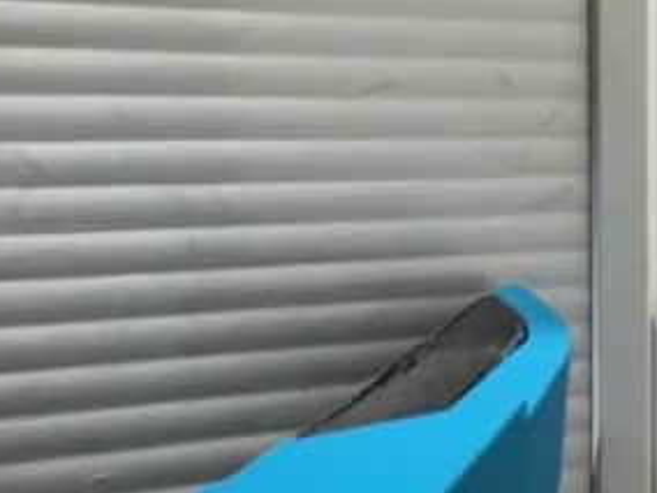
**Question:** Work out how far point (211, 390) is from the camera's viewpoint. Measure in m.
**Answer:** Point (211, 390) has a depth from the camera of 0.135 meters.

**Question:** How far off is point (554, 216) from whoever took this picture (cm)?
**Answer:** The camera sees point (554, 216) at a depth of 14.7 centimeters.

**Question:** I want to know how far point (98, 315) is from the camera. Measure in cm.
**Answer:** Measured from the camera, point (98, 315) is 13.1 centimeters away.

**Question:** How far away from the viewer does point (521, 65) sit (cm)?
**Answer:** The distance between the lens and point (521, 65) is 14.3 centimeters.

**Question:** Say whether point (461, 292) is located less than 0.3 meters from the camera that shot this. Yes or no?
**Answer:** Yes.

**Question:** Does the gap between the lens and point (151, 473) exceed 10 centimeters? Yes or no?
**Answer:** Yes.

